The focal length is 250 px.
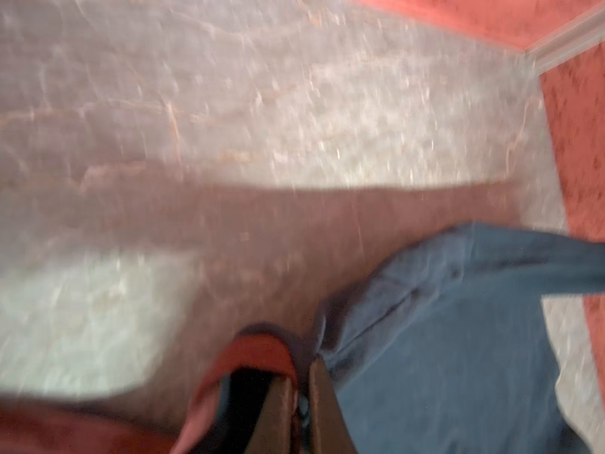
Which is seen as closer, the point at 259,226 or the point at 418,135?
the point at 259,226

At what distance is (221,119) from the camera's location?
0.193 meters

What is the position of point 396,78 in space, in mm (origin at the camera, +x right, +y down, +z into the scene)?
(103, -153, 279)

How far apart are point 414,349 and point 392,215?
12.2cm

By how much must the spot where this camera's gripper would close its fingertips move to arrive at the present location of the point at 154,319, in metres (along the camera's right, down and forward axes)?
(-0.094, 0.006, 0.065)

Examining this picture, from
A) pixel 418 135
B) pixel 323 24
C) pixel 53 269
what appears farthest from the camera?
pixel 418 135

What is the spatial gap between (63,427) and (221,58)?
242mm

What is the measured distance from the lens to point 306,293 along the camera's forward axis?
0.208 metres

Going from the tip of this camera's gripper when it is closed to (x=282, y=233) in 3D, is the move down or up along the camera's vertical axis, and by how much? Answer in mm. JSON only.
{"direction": "up", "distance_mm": 44}

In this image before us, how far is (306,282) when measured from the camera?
20.9cm

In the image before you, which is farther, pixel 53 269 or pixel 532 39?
pixel 532 39

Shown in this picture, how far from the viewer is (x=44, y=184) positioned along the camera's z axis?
145 mm

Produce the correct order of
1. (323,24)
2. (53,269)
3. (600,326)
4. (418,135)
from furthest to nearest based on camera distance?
(600,326) > (418,135) > (323,24) > (53,269)

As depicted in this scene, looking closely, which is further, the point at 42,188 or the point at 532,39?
the point at 532,39

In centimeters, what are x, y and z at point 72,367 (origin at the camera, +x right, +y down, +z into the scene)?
(-13.0, 7.4, 14.2)

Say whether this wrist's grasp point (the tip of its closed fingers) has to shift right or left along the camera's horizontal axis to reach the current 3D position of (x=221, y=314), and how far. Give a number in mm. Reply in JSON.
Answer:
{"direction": "left", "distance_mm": 56}

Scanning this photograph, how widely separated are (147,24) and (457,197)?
1.098 ft

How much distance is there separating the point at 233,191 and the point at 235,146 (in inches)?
1.31

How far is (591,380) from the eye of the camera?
39.3cm

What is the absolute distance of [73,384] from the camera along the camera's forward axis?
0.142 meters

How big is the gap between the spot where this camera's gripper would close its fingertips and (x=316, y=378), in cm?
1.6

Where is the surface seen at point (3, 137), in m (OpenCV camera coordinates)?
(-0.167, -0.047, 0.139)

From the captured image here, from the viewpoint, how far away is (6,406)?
13.0 cm

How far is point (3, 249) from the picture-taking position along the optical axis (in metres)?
0.135

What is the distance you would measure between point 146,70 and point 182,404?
211 millimetres

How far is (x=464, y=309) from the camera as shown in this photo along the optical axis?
0.929 feet
